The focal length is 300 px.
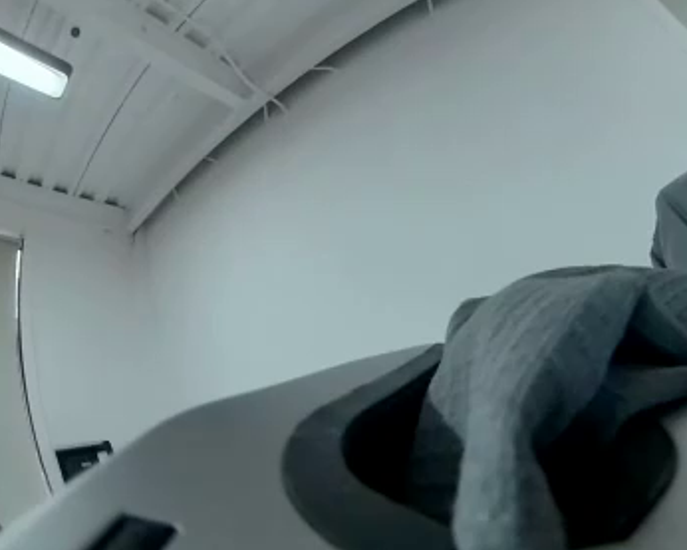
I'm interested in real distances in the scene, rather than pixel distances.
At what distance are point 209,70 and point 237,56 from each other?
194mm

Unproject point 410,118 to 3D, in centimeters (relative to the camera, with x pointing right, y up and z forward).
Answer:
(25.8, 68.1, 117.6)

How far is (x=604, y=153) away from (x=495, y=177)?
1.377ft

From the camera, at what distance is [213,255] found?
2.063 m

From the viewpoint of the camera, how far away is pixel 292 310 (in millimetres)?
1621

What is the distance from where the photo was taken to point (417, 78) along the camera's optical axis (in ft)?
3.755

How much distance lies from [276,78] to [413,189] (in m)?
1.019

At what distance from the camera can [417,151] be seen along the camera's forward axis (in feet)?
3.806

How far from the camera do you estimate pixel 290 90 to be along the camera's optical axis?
1.661 metres

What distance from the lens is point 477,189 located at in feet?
3.311

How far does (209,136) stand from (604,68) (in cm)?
218.1

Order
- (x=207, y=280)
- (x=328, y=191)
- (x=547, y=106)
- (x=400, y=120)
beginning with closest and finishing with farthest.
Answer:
(x=547, y=106) → (x=400, y=120) → (x=328, y=191) → (x=207, y=280)

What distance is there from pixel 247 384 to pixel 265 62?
71.71 inches

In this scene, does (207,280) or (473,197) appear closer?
(473,197)

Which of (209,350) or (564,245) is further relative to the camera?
(209,350)

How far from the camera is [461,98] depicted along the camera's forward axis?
1019 millimetres

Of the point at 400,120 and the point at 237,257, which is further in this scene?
the point at 237,257

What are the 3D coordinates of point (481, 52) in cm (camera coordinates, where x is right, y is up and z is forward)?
(53.1, 94.4, 94.7)

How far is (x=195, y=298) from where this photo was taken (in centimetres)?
219.6

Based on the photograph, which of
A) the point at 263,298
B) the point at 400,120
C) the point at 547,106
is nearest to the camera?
the point at 547,106

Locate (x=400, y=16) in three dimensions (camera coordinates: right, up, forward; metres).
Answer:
(0.193, 1.336, 1.200)

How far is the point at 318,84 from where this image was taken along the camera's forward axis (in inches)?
59.90

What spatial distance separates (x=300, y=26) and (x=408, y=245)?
1297 millimetres
